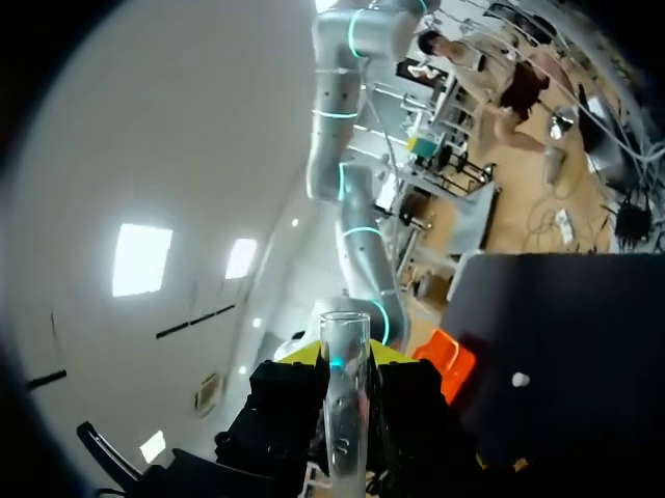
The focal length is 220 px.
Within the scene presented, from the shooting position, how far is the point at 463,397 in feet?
1.119

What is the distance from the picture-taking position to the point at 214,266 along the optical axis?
2.445m

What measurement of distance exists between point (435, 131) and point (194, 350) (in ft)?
17.719

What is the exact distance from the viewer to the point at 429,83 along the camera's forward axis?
441.9 cm

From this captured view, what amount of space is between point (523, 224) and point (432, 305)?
122.4cm

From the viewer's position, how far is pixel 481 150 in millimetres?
2455

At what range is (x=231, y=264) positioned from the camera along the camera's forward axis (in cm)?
279.4

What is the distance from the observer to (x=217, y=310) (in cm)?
283.9

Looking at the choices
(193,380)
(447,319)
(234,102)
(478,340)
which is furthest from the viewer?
(193,380)

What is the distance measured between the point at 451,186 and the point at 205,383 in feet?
18.138

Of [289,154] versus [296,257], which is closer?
[289,154]

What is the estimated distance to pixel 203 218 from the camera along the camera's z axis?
1.927 m

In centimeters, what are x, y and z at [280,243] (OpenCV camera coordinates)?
(-123.6, -32.3, 415.3)

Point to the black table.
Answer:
[582, 343]

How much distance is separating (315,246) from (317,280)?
83.3 cm

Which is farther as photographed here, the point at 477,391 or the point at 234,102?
the point at 234,102

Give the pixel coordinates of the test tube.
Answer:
[343,416]

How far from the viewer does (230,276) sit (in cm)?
287.2

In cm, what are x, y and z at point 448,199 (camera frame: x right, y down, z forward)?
(114.9, -66.5, 217.9)
